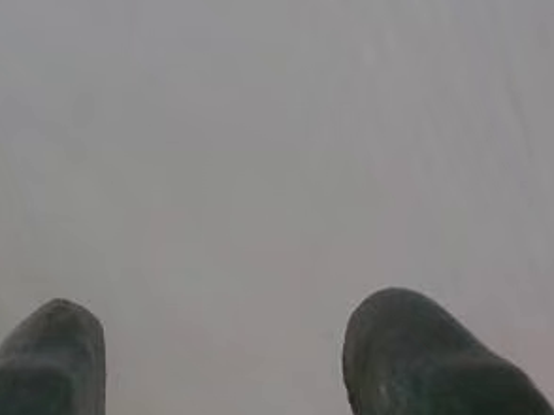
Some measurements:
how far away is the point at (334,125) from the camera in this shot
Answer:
About 6.5 in
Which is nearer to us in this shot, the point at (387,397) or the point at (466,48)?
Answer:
The point at (387,397)
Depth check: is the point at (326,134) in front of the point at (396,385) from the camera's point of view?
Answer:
No
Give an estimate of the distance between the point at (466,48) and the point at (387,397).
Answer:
About 2.8 in
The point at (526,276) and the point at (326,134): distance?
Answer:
About 2.0 in
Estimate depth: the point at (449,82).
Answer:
About 5.6 in
